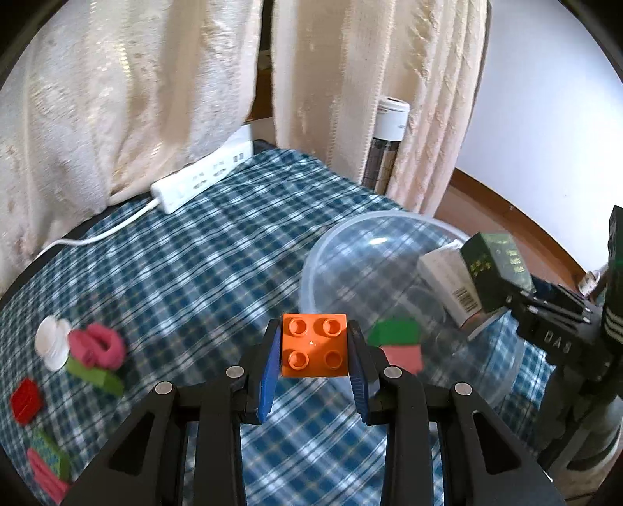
Prompt: Estimate the real-world distance between point 228,144 and point 222,150. [millimeters]
Response: Around 24 mm

Prompt: Estimate depth: point 308,328. [millimeters]
Response: Around 109 mm

Prompt: Which one is more distant from the lens: point 222,150 or point 460,131?
Response: Point 460,131

Prompt: Checking: how far is point 275,352 from point 460,131 in millimeters?
Response: Around 1394 mm

Prompt: I want to know how far point 275,352 is from the camera. [millimeters]
Response: Around 95 mm

Prompt: Depth check: is point 205,313 in front of point 228,144 from the camera's point of view? Yes or no?
Response: Yes

Prompt: Tell me how far into the scene point 256,370 sits, measured from the camera. [millimeters]
Response: Around 75 mm

